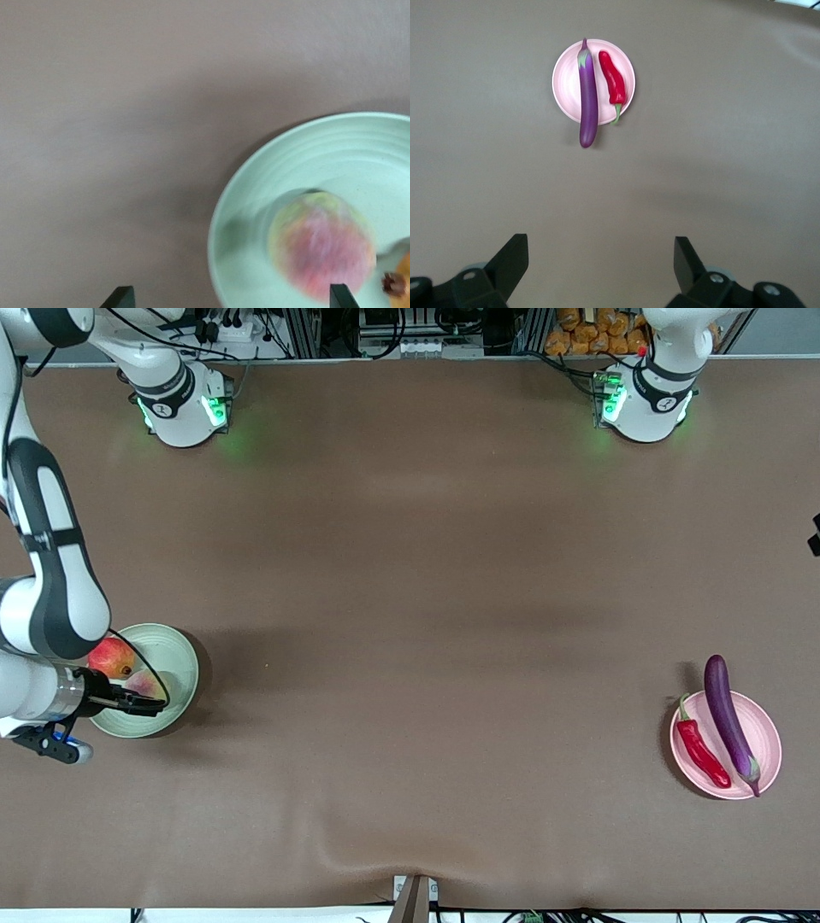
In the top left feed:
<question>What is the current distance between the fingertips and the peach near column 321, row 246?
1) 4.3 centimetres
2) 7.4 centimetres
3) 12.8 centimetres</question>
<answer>2) 7.4 centimetres</answer>
